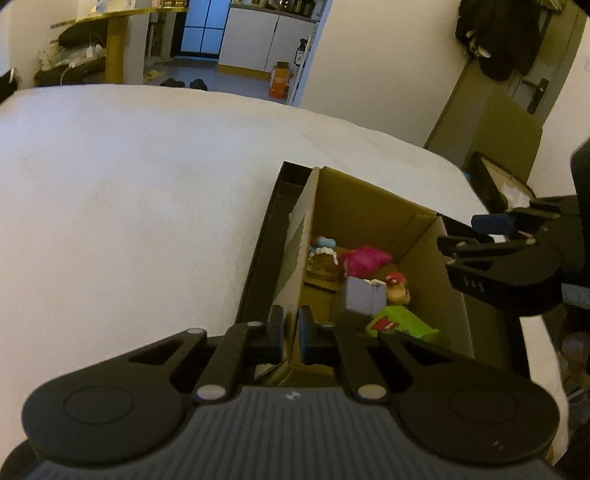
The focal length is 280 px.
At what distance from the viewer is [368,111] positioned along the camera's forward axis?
4.854 ft

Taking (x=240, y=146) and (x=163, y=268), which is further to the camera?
(x=240, y=146)

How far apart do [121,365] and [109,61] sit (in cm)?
111.4

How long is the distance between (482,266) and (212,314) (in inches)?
8.44

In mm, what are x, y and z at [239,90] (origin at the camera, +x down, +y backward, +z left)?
(-1244, -1916, 421)

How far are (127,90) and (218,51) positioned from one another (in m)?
2.566

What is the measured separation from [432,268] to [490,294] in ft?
0.481

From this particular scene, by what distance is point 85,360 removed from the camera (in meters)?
0.167

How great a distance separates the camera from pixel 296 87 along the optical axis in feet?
5.138

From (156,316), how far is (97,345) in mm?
63

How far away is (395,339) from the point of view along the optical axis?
87 millimetres

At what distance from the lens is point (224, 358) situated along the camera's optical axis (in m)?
0.075

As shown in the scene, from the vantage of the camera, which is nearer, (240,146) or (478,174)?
(240,146)

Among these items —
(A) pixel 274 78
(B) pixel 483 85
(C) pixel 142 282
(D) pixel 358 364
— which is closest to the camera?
(D) pixel 358 364

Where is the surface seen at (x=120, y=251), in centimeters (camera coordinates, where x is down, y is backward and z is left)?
(0.6, -24.6, 18.0)

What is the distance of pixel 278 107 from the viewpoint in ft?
2.047

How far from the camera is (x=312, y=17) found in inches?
75.41

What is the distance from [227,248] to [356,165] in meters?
0.333

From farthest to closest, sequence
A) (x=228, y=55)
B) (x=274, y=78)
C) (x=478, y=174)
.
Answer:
(x=228, y=55) > (x=274, y=78) > (x=478, y=174)

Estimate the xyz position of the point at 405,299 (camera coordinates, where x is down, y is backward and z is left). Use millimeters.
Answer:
(54, -257, -114)

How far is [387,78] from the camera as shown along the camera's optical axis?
1.308m

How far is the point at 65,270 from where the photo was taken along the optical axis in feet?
0.686

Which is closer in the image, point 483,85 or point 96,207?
point 96,207
